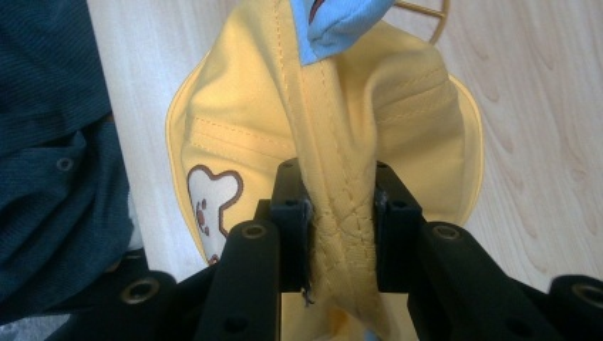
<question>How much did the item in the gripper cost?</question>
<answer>The photo can't tell me that.</answer>
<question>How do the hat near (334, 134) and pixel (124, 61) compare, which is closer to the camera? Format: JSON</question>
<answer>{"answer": "hat near (334, 134)"}</answer>
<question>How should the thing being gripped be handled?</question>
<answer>Hold it gently, without tugging on its seams.</answer>
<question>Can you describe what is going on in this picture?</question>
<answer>A black two-fingered gripper is pinching a soft yellow fabric item, which has a light blue part at the top and a white patch with a brown outline. Behind it is a pale wood-grain surface, and some dark blue fabric is visible along the left side.</answer>
